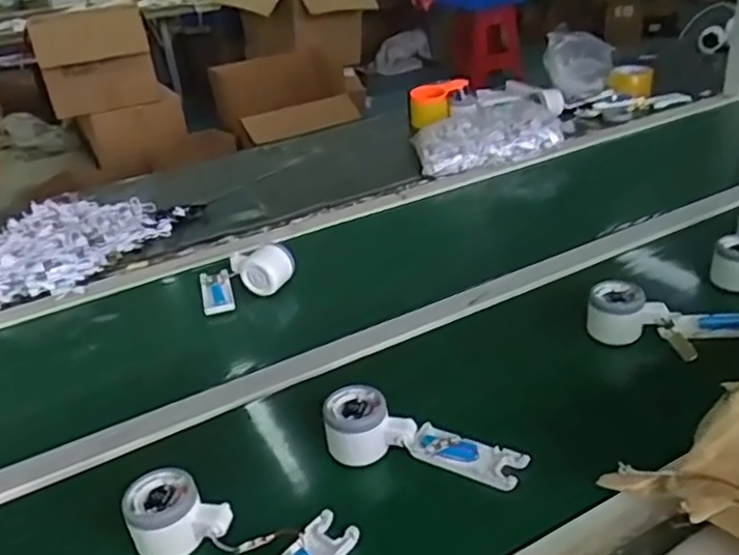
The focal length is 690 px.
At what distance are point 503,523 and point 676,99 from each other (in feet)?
3.731

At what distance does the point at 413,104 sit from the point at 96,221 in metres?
0.709

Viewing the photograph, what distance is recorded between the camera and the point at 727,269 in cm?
84.8

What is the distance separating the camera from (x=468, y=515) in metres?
0.620

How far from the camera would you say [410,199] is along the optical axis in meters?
1.191

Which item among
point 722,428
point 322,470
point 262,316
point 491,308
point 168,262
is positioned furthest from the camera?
point 168,262

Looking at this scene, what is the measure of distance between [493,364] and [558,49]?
3.110 ft

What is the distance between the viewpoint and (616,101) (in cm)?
141.8

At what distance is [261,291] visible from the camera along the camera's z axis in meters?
0.919

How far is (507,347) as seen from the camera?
0.845 m

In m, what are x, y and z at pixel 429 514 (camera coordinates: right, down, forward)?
(0.055, 0.219, 0.637)

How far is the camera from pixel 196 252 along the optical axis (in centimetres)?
105.4

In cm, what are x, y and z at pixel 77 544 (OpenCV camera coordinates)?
(-23.6, 21.5, 55.5)

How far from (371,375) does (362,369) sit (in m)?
0.014

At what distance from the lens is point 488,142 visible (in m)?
1.228

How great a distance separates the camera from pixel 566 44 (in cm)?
150.8

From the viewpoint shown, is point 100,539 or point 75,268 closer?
point 100,539

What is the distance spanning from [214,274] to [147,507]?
0.451 meters

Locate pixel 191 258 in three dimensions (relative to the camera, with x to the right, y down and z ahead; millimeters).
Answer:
(-265, -29, 1030)

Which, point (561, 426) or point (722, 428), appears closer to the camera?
point (722, 428)

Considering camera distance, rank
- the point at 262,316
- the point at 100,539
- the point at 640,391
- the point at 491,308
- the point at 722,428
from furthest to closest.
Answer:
the point at 262,316, the point at 491,308, the point at 640,391, the point at 100,539, the point at 722,428

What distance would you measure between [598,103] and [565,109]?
6.6 centimetres

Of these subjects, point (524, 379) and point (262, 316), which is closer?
point (524, 379)
